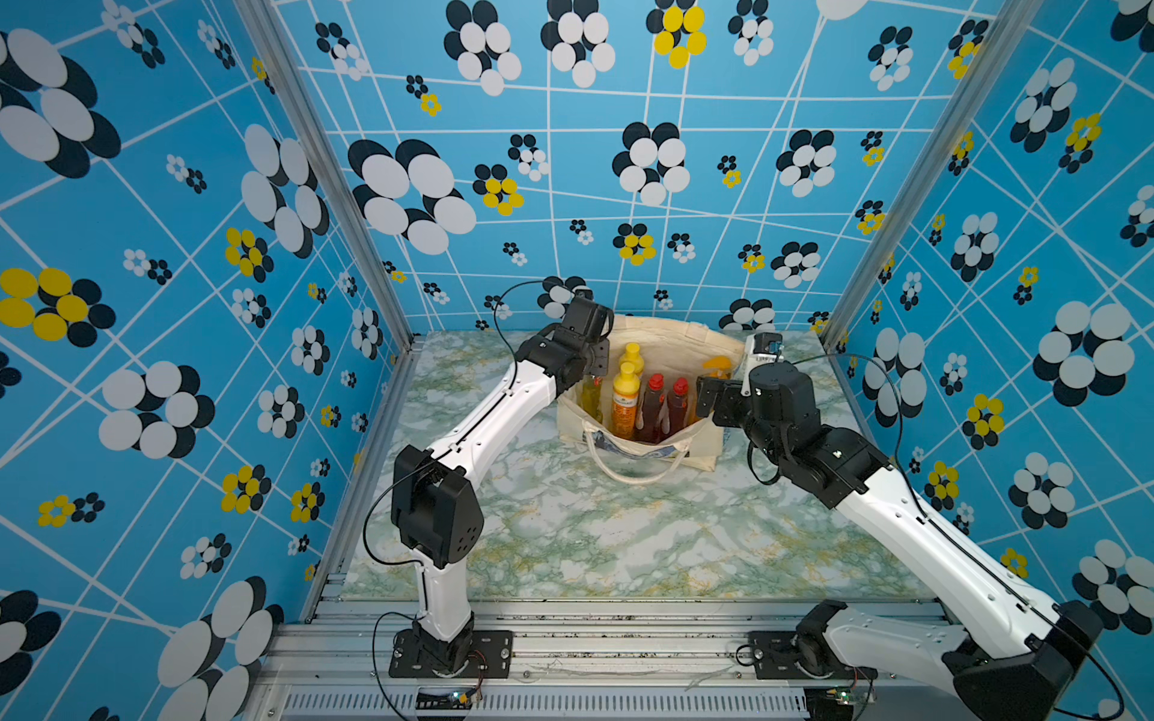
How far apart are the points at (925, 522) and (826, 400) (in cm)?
70.6
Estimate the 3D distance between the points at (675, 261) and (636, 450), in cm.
52.7
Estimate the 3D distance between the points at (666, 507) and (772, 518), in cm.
21.5
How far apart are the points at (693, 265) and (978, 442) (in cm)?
66.3
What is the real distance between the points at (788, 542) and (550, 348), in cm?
63.7
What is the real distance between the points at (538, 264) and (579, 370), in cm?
54.7
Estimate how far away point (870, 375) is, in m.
1.102
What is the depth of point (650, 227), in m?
1.018
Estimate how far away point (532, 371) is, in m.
0.582
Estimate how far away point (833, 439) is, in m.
0.509
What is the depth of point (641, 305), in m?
1.190
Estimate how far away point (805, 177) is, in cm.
92.3
